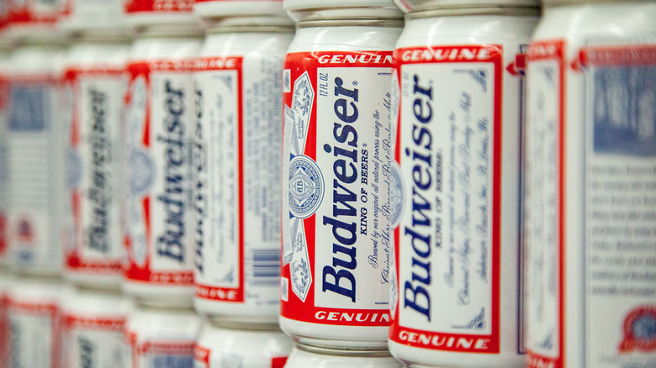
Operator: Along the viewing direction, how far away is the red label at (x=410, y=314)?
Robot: 480 mm
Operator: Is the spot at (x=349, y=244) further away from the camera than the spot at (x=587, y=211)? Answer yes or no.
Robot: yes
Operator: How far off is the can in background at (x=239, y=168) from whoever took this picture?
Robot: 571 mm
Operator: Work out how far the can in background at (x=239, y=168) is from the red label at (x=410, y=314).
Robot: 121 mm
